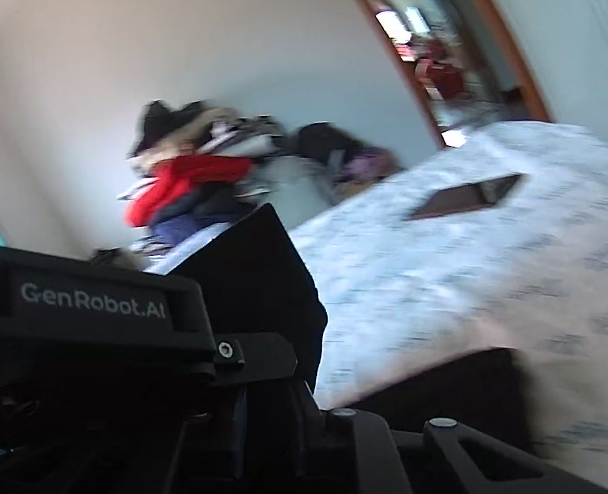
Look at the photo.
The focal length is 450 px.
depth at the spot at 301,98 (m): 2.58
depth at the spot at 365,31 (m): 2.39
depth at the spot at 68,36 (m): 2.61
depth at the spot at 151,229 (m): 2.28
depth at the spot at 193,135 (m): 2.35
